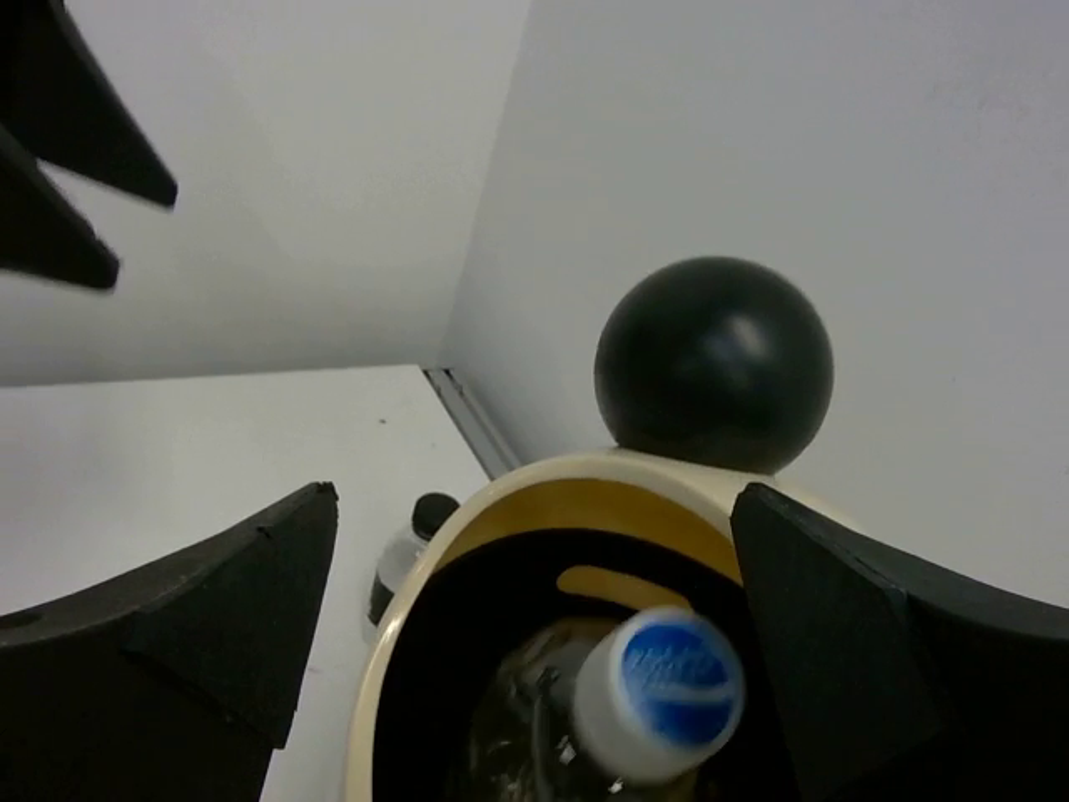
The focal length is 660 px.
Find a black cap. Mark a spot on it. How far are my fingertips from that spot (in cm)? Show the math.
Where the fingertips would meet: pixel (534, 504), depth ≈ 14.9 cm
Black cap: pixel (431, 510), depth ≈ 42.4 cm
Forward = object depth - fingertip depth = 42.4 - 14.9 = 27.5 cm
Right of the fingertips ≈ -7.1 cm
Down from the fingertips ≈ 4.4 cm
Straight-line distance = sqrt(forward^2 + right^2 + down^2) = sqrt(27.5^2 + (-7.1)^2 + 4.4^2) = 28.7 cm
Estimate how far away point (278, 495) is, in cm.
56.7
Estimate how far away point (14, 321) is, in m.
0.639
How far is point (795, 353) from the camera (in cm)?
18.7
